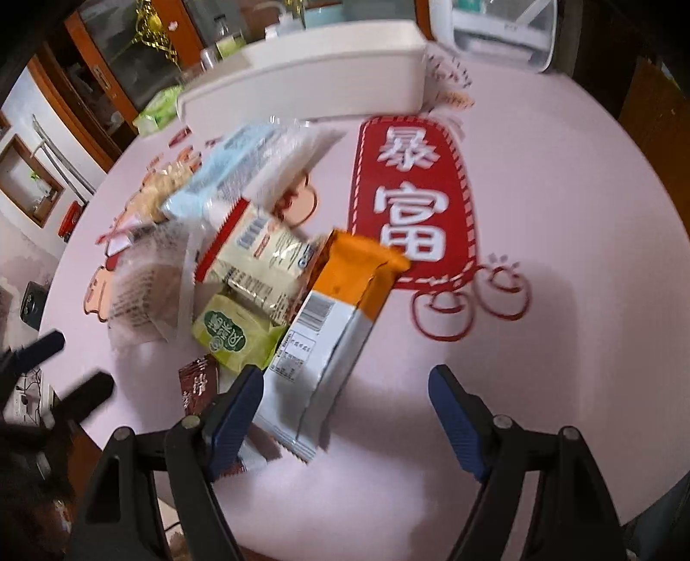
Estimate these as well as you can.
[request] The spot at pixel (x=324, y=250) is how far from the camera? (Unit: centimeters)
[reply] 16 cm.
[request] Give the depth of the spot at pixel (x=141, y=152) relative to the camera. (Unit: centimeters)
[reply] 36 cm.
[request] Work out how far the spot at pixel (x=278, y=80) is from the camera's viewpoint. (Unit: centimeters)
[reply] 19 cm.
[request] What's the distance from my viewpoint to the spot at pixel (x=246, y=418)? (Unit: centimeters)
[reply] 9 cm.
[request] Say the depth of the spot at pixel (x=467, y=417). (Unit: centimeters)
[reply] 7 cm.
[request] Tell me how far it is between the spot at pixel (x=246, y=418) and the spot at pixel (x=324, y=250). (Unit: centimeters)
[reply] 11 cm.
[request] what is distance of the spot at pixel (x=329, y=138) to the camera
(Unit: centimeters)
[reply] 23 cm.
